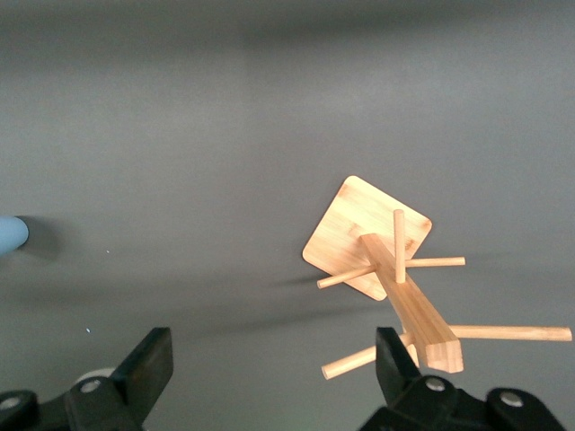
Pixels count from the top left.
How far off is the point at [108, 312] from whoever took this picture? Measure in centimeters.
about 62 cm

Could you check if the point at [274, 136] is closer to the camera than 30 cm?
no

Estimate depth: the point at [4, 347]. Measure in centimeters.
about 64 cm

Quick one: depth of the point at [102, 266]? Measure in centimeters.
about 60 cm

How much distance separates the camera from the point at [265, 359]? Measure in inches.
about 24 in

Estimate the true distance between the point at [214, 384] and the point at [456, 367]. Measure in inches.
about 20 in

